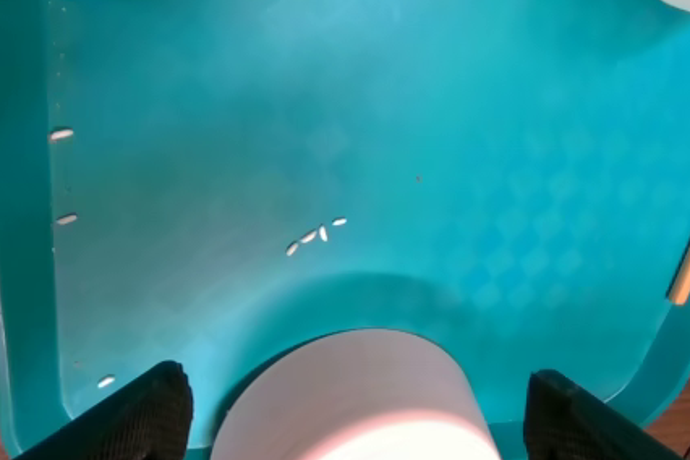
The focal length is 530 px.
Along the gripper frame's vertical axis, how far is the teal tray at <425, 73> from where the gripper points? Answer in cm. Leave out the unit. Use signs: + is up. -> 3.4
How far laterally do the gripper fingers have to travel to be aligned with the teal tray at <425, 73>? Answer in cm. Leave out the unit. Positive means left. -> -2.2
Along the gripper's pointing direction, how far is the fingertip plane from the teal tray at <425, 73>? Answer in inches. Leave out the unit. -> 4.1
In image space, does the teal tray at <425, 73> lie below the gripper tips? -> no
